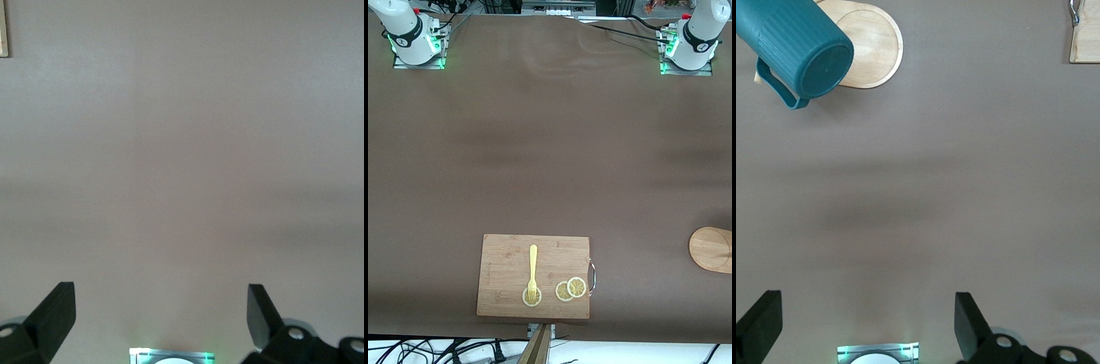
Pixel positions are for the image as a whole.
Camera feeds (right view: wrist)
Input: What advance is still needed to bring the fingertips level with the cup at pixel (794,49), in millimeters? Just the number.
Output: 109
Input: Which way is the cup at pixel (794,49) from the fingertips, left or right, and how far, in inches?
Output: left 2.9
